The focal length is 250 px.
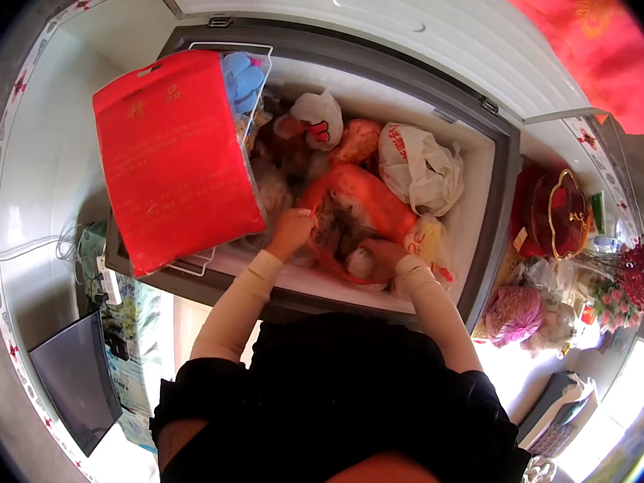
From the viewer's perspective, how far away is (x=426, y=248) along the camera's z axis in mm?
519

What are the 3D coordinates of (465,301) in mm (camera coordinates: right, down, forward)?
(309, 130, 458)

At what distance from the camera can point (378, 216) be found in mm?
527

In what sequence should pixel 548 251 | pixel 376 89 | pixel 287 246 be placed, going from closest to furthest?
pixel 287 246 → pixel 376 89 → pixel 548 251

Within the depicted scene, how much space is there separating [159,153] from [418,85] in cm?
48.8

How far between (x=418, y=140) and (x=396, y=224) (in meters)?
0.196

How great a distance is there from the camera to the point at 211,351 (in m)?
0.291

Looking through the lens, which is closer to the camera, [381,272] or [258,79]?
[258,79]

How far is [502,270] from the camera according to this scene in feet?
2.086

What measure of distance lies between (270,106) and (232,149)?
21.0 cm

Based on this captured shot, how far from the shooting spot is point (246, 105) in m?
0.419

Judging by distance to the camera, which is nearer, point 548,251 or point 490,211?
point 490,211

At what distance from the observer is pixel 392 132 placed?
1.664ft

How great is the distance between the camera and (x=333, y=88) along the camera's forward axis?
18.20 inches

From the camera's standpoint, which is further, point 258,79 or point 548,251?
point 548,251

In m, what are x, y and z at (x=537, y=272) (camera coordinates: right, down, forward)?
(0.675, 0.094, 0.550)

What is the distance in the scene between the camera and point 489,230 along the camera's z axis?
44.0 cm

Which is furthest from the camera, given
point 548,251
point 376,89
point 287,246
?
point 548,251

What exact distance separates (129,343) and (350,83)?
120.3 cm

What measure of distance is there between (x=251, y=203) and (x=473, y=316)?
0.516 m

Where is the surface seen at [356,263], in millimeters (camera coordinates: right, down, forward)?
(74, 47, 527)

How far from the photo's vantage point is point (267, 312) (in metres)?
0.425

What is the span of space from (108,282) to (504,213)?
4.208ft
